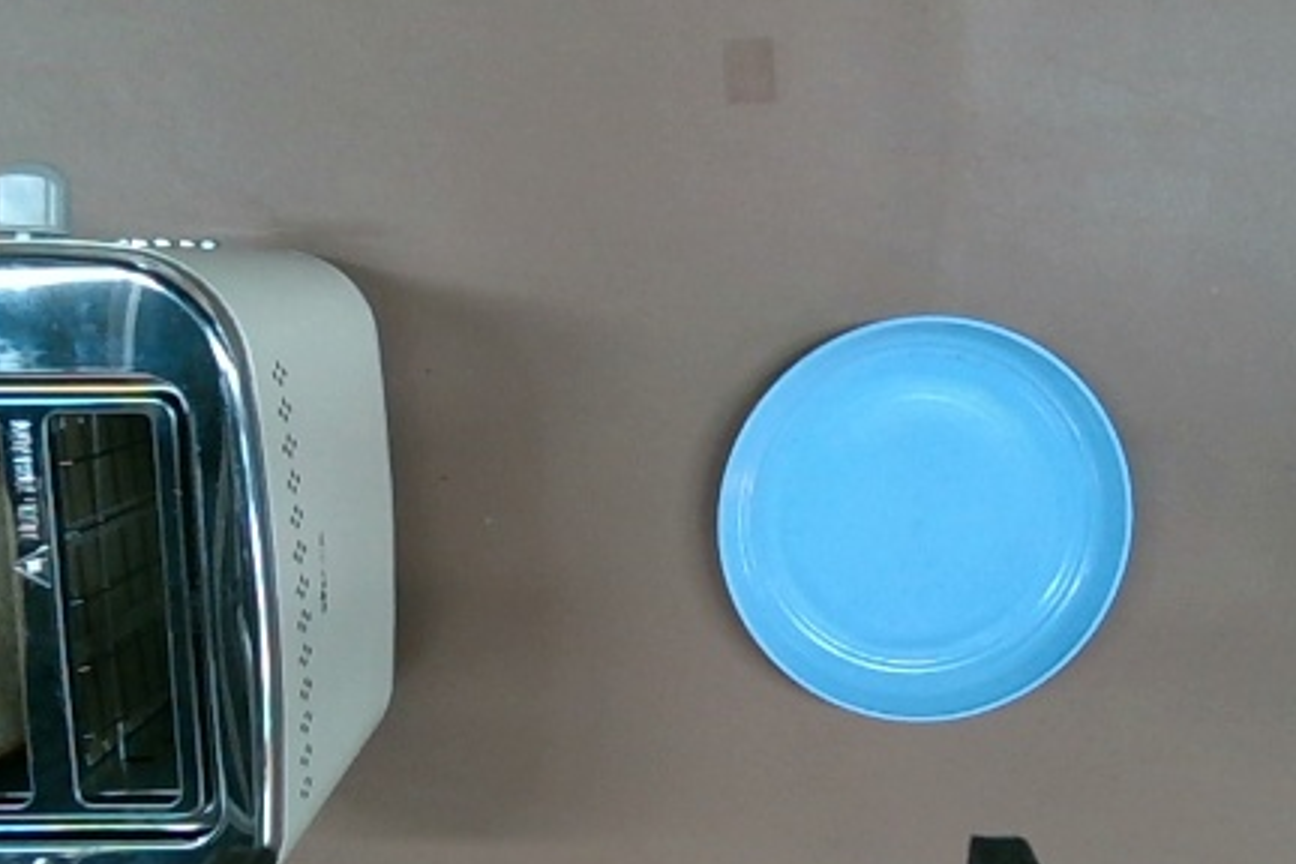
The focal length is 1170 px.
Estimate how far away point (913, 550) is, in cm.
57.2
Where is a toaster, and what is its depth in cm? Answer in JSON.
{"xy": [172, 394], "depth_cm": 38.1}
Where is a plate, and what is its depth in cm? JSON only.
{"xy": [925, 514], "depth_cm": 56.9}
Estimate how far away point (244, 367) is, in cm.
38.8
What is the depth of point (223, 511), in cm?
38.9
